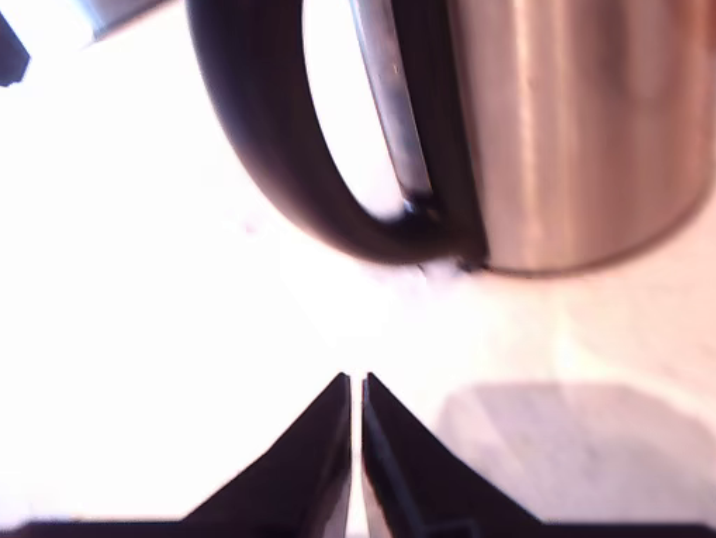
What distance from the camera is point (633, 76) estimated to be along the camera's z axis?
8.06 inches

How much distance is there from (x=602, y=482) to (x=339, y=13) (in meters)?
0.42

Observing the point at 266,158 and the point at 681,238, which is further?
the point at 681,238

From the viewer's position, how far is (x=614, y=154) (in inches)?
8.89

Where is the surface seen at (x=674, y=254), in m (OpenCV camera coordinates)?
(0.138, -0.007, 0.284)

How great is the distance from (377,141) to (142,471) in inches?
9.07

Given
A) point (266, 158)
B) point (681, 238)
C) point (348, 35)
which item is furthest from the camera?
point (348, 35)

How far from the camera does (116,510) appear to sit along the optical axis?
0.913ft

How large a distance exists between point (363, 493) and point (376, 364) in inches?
2.30

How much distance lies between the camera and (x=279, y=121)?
0.18 m

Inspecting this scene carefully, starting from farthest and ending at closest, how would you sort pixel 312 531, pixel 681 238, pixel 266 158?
pixel 681 238 → pixel 266 158 → pixel 312 531

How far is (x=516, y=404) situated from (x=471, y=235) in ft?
0.23

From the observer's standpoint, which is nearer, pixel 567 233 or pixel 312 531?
pixel 312 531

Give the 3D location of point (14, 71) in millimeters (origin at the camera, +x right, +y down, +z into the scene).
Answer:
(-104, -60, 192)

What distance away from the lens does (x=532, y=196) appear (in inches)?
9.41

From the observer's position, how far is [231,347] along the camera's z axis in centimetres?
32.1

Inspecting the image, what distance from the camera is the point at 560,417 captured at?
25.1 centimetres

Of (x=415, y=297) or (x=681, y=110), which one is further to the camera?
(x=415, y=297)

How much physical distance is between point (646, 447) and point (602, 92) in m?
0.13

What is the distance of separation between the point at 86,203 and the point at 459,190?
30.2 cm

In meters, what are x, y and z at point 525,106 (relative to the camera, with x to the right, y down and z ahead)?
(0.055, -0.053, 0.210)

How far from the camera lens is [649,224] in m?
0.26

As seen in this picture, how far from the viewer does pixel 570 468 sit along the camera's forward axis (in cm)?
23.8
